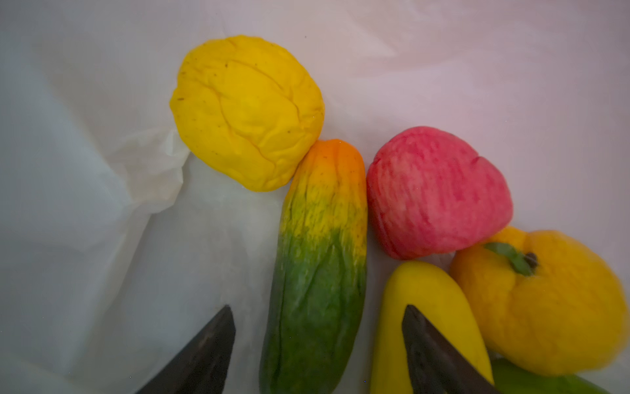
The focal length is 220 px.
Relative to the end effector, the red fruit seen at (438, 193) falls on the right.
Seen from the wrist camera, the green fruit seen at (318, 286) sits off the gripper axis vertically, at 9 mm up.
In the gripper's forward direction, the gap from the tips to the red fruit seen at (438, 193) measures 24 mm.
